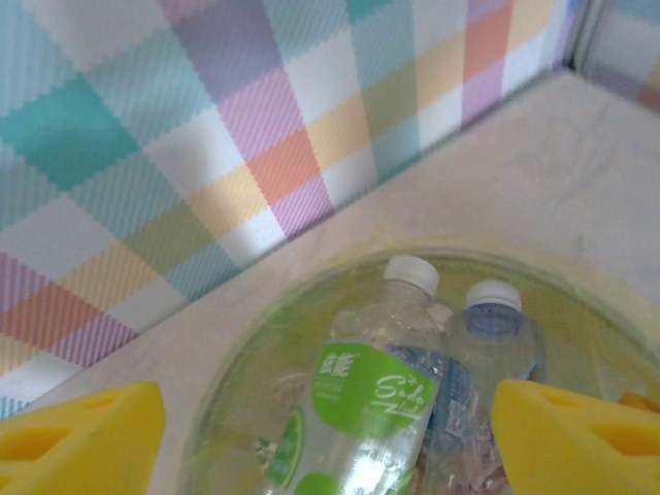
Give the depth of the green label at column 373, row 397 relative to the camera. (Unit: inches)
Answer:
7.3 in
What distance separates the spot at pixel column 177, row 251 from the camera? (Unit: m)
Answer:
0.533 m
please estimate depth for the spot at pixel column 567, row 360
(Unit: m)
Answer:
0.250 m
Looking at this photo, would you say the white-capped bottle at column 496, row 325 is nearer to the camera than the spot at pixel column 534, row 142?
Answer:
yes
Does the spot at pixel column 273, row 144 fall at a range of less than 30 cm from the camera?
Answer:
no
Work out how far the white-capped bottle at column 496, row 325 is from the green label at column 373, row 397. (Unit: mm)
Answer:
98 mm
